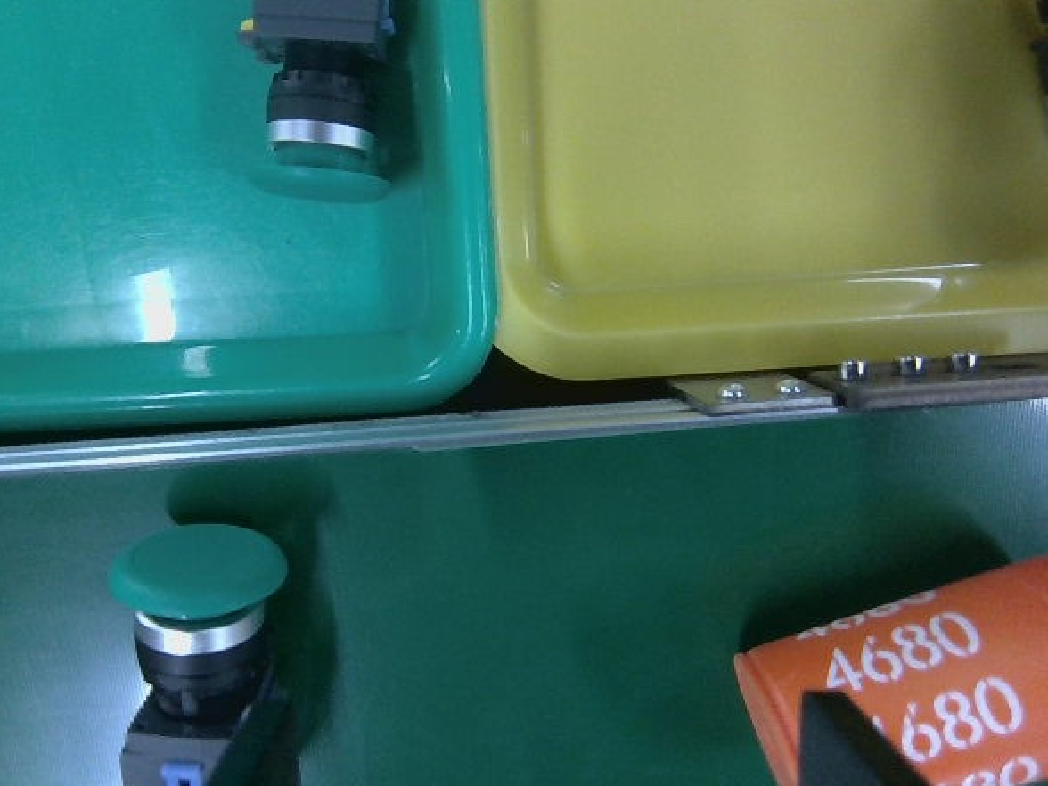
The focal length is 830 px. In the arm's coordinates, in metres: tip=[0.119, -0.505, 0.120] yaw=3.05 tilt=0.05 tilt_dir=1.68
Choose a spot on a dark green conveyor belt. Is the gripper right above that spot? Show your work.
Dark green conveyor belt: at (514, 576)
Going straight down, the gripper lands at: (519, 566)
Offset right in the image: about -0.002 m
Offset up in the image: about -0.003 m
Image right, in the arm's axes = (cos(yaw), sin(yaw)) = (cos(3.05), sin(3.05)) = (-0.996, 0.091)
Image up, in the arm's axes = (-sin(yaw), cos(yaw)) = (-0.091, -0.996)
Move = offset right * image right + offset up * image up = -0.002 * (-0.996, 0.091) + (-0.003) * (-0.091, -0.996) = (0.002, 0.003) m
Target = tip + move = (0.119, -0.505) + (0.002, 0.003) = (0.121, -0.502) m
Length of the move = sqrt(0.002^2 + 0.003^2) = 0.004 m
Lined up (within 0.02 m)? 0.004 < 0.02, so yes
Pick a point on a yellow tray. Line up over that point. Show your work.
Yellow tray: at (763, 309)
Going straight down, the gripper lands at: (519, 566)
Offset right in the image: about 0.075 m
Offset up in the image: about 0.073 m
Image right, in the arm's axes = (cos(yaw), sin(yaw)) = (cos(3.05), sin(3.05)) = (-0.996, 0.091)
Image up, in the arm's axes = (-sin(yaw), cos(yaw)) = (-0.091, -0.996)
Move = offset right * image right + offset up * image up = 0.075 * (-0.996, 0.091) + 0.073 * (-0.091, -0.996) = (-0.081, -0.066) m
Target = tip + move = (0.119, -0.505) + (-0.081, -0.066) = (0.038, -0.571) m
Length of the move = sqrt((-0.081)^2 + (-0.066)^2) = 0.104 m
Already lined up (within 0.02 m)? 0.104 >= 0.02, so no
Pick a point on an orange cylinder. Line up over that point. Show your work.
Orange cylinder: at (904, 674)
Going straight down, the gripper lands at: (519, 566)
Offset right in the image: about 0.104 m
Offset up in the image: about -0.026 m
Image right, in the arm's axes = (cos(yaw), sin(yaw)) = (cos(3.05), sin(3.05)) = (-0.996, 0.091)
Image up, in the arm's axes = (-sin(yaw), cos(yaw)) = (-0.091, -0.996)
Move = offset right * image right + offset up * image up = 0.104 * (-0.996, 0.091) + (-0.026) * (-0.091, -0.996) = (-0.101, 0.035) m
Target = tip + move = (0.119, -0.505) + (-0.101, 0.035) = (0.018, -0.470) m
Length of the move = sqrt((-0.101)^2 + 0.035^2) = 0.107 m
Already lined up (within 0.02 m)? 0.107 >= 0.02, so no
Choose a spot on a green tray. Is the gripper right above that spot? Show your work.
Green tray: at (86, 369)
Going straight down, the gripper lands at: (519, 566)
Offset right in the image: about -0.129 m
Offset up in the image: about 0.059 m
Image right, in the arm's axes = (cos(yaw), sin(yaw)) = (cos(3.05), sin(3.05)) = (-0.996, 0.091)
Image up, in the arm's axes = (-sin(yaw), cos(yaw)) = (-0.091, -0.996)
Move = offset right * image right + offset up * image up = -0.129 * (-0.996, 0.091) + 0.059 * (-0.091, -0.996) = (0.123, -0.071) m
Target = tip + move = (0.119, -0.505) + (0.123, -0.071) = (0.242, -0.576) m
Length of the move = sqrt(0.123^2 + (-0.071)^2) = 0.142 m
Lined up (within 0.02 m)? 0.142 >= 0.02, so no
